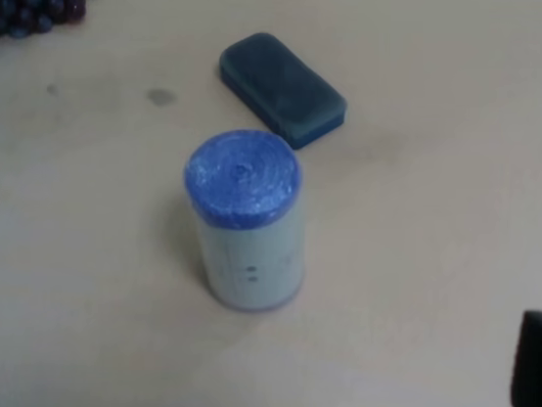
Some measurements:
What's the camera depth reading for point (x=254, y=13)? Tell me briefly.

From where the picture was taken, point (x=254, y=13) is about 597 millimetres away.

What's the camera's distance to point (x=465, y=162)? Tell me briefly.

The distance between the lens and point (x=465, y=162) is 485 millimetres.

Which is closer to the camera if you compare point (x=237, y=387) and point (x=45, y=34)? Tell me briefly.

Point (x=237, y=387) and point (x=45, y=34) differ in depth, and the closer of them is point (x=237, y=387).

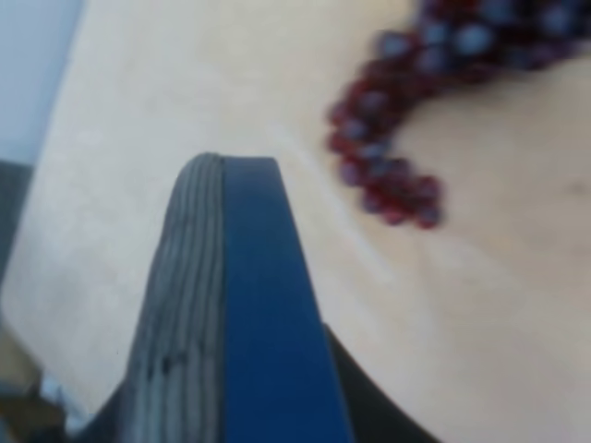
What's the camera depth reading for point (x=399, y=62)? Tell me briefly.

From where the picture was taken, point (x=399, y=62) is about 352 millimetres away.

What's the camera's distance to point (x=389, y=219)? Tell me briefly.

The distance between the lens and point (x=389, y=219) is 372 millimetres.

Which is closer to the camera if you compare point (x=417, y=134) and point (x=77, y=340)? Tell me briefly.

Point (x=417, y=134) and point (x=77, y=340) differ in depth, and the closer of them is point (x=417, y=134).

